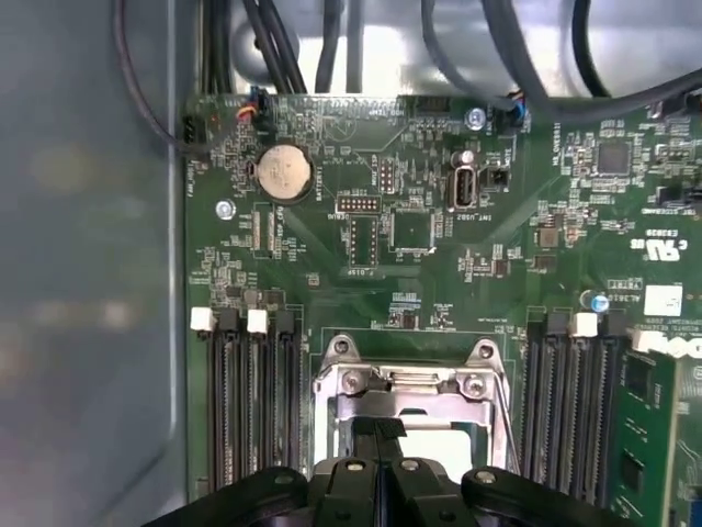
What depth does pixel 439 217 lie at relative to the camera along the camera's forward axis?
0.168m

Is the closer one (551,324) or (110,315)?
(110,315)

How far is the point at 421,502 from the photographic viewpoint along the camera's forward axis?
0.089m

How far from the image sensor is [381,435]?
0.454 feet

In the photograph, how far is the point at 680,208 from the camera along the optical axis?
163mm

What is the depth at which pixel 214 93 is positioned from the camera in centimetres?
18.2

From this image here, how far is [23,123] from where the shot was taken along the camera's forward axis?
9.5 cm

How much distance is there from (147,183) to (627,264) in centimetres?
18.0

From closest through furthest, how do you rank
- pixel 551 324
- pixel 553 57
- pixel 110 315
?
pixel 110 315 < pixel 551 324 < pixel 553 57

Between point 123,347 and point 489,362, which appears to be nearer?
point 123,347

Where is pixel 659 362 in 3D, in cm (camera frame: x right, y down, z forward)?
(10.3, 3.1, 14.2)

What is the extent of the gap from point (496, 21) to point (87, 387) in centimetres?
14.4

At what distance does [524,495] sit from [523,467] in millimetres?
88

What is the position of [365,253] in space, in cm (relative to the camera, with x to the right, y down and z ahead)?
(0.6, -0.7, 17.0)

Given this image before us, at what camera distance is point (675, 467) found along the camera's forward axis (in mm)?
169

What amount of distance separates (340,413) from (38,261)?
111 mm

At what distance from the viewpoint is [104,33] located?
0.122 m

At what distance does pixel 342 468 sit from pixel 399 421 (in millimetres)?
48

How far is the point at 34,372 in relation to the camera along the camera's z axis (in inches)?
3.92

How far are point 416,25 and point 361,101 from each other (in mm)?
43

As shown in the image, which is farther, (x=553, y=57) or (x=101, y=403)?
(x=553, y=57)

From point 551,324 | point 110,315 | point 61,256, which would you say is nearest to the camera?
point 61,256

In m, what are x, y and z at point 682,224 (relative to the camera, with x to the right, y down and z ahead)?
(0.127, -0.017, 0.164)
